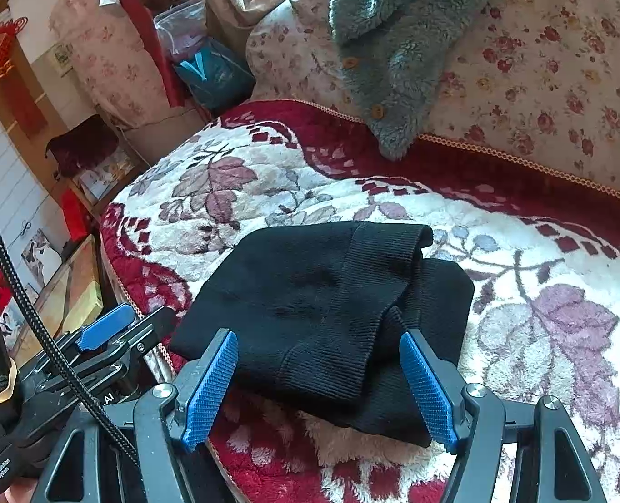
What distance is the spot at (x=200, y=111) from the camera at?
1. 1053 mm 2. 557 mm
1.
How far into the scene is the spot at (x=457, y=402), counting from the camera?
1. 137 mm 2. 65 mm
2.
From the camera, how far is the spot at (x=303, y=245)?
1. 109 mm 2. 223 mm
2.
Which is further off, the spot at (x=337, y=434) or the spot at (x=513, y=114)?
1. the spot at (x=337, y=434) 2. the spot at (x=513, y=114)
2.
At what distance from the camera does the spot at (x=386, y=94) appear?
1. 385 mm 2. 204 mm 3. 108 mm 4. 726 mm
1.
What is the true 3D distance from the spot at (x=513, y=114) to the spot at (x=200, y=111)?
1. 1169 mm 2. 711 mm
1.
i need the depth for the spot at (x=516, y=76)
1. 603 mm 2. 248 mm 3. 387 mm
2.
